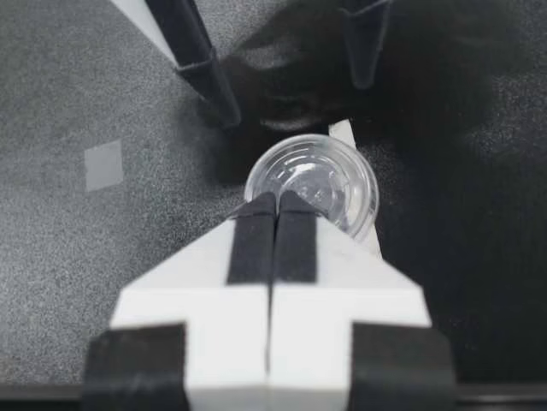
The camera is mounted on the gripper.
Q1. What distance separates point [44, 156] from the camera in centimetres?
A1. 26.1

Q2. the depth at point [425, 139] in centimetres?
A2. 21.4

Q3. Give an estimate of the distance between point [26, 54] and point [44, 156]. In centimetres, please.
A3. 6.2

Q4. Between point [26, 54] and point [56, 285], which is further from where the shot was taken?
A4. point [26, 54]

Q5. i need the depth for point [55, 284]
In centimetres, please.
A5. 23.9

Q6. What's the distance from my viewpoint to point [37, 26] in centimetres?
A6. 28.7

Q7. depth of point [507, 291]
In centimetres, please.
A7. 19.0

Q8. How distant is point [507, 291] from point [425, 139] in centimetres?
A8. 6.5

